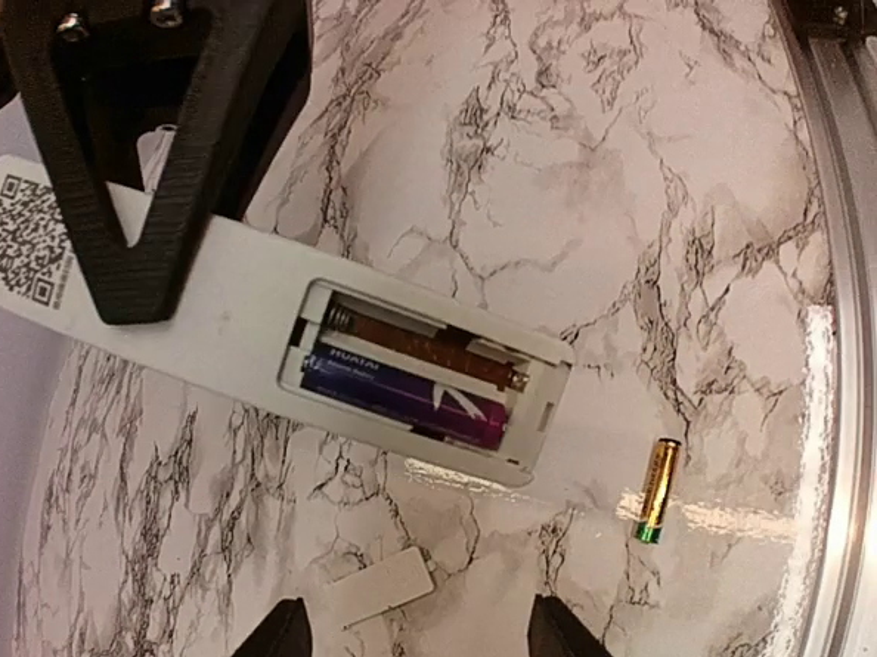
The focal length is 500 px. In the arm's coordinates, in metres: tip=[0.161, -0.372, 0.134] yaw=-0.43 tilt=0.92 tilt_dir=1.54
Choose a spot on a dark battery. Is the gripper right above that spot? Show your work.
Dark battery: at (340, 375)
Going straight down, the gripper lands at: (552, 588)
Gap right in the image ≈ -0.007 m
Gap up in the image ≈ 0.049 m
Image right, in the arm's axes = (cos(yaw), sin(yaw)) = (cos(-0.43), sin(-0.43)) = (0.909, -0.417)
Image up, in the arm's axes = (-sin(yaw), cos(yaw)) = (0.417, 0.909)
Move = gap right × image right + gap up × image up = -0.007 × (0.909, -0.417) + 0.049 × (0.417, 0.909) = (0.014, 0.047) m
Goal = tip + move = (0.161, -0.372) + (0.014, 0.047) = (0.175, -0.325) m
Distance to move = √(0.014² + 0.047²) = 0.049 m
Lined up (within 0.02 m)? 0.049 ≥ 0.02, so no
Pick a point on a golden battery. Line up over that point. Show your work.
Golden battery: at (665, 458)
Going straight down, the gripper lands at: (552, 588)
Gap right in the image ≈ 0.054 m
Gap up in the image ≈ 0.048 m
Image right, in the arm's axes = (cos(yaw), sin(yaw)) = (cos(-0.43), sin(-0.43)) = (0.909, -0.417)
Image up, in the arm's axes = (-sin(yaw), cos(yaw)) = (0.417, 0.909)
Move = gap right × image right + gap up × image up = 0.054 × (0.909, -0.417) + 0.048 × (0.417, 0.909) = (0.069, 0.021) m
Goal = tip + move = (0.161, -0.372) + (0.069, 0.021) = (0.230, -0.351) m
Distance to move = √(0.069² + 0.021²) = 0.072 m
Lined up before moving (within 0.02 m)? 0.072 ≥ 0.02, so no
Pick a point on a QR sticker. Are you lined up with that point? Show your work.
QR sticker: at (25, 257)
Going straight down, the gripper lands at: (552, 588)
Gap right in the image ≈ -0.060 m
Gap up in the image ≈ 0.069 m
Image right, in the arm's axes = (cos(yaw), sin(yaw)) = (cos(-0.43), sin(-0.43)) = (0.909, -0.417)
Image up, in the arm's axes = (-sin(yaw), cos(yaw)) = (0.417, 0.909)
Move = gap right × image right + gap up × image up = -0.060 × (0.909, -0.417) + 0.069 × (0.417, 0.909) = (-0.026, 0.088) m
Goal = tip + move = (0.161, -0.372) + (-0.026, 0.088) = (0.135, -0.284) m
Distance to move = √((-0.026)² + 0.088²) = 0.092 m
Lined up (within 0.02 m)? 0.092 ≥ 0.02, so no
